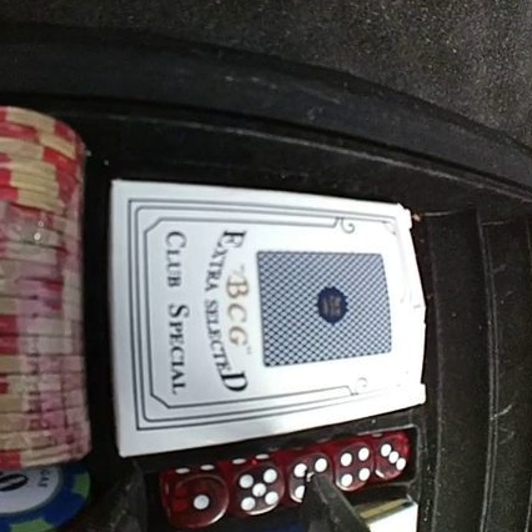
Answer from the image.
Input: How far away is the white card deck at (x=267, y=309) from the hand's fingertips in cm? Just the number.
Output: 4.7
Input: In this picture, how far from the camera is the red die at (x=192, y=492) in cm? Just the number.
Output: 9.8
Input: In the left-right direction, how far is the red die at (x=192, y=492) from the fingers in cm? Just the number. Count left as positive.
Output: +0.8
